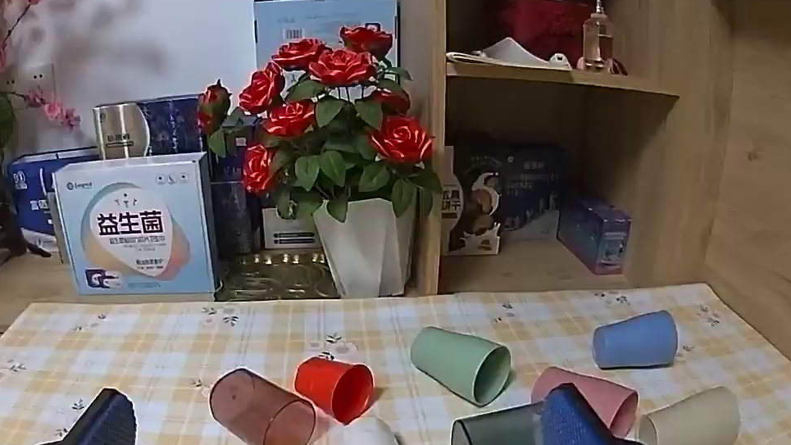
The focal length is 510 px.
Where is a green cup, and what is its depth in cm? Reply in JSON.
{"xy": [460, 365], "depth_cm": 52.0}
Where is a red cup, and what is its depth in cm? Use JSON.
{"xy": [335, 389], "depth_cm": 49.3}
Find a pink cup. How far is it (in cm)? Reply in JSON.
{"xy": [610, 397], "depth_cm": 42.3}
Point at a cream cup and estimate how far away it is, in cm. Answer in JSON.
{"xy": [689, 426], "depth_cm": 38.5}
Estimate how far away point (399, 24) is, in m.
0.875
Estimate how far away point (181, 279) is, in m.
0.846
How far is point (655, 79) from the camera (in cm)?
70.5
